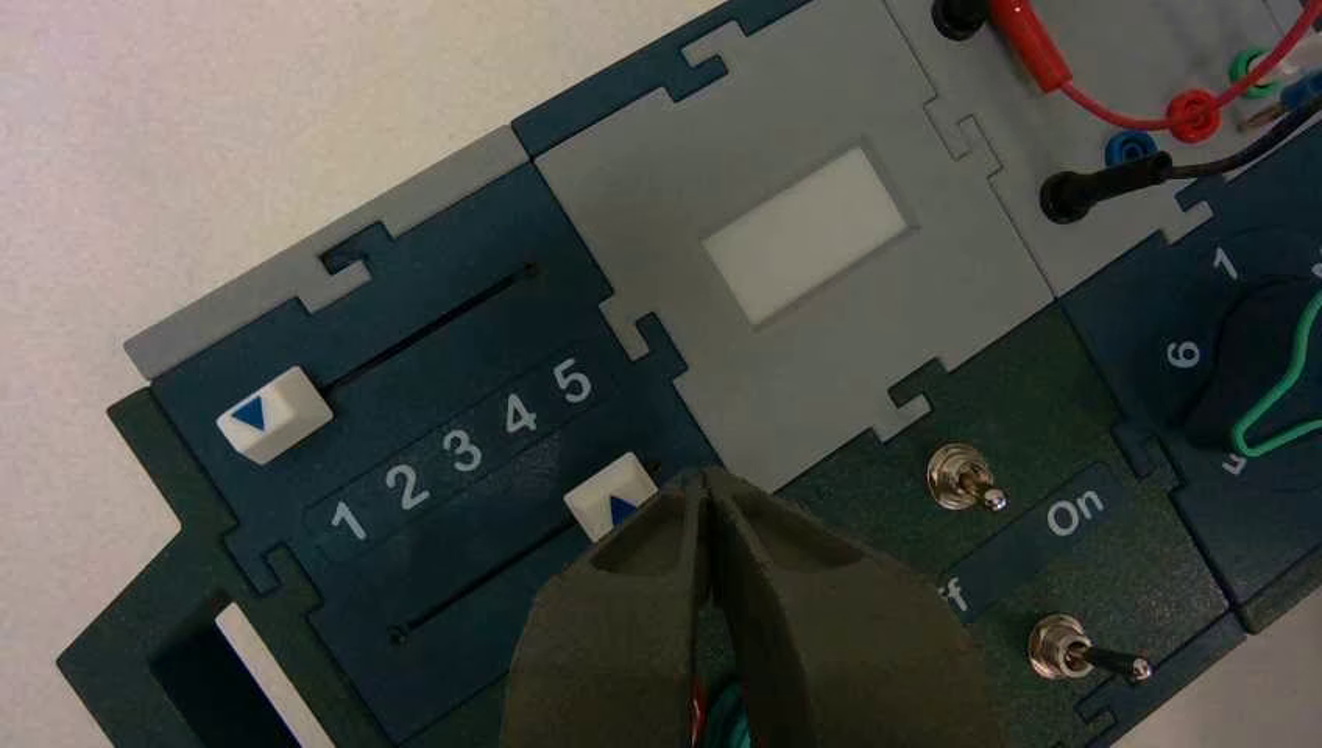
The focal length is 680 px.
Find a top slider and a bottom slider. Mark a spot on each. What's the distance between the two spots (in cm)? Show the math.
Top slider: at (275, 416), depth ≈ 13.5 cm
Bottom slider: at (605, 499), depth ≈ 14.7 cm
Difference across the image ≈ 6.8 cm
Depth difference = 14.7 − 13.5 = 1.2 cm
Total distance = √(difference across the image² + depth difference²) = √(6.8² + 1.2²) = 6.9 cm
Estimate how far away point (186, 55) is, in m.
0.227
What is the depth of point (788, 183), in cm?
16.7
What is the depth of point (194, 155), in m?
0.227
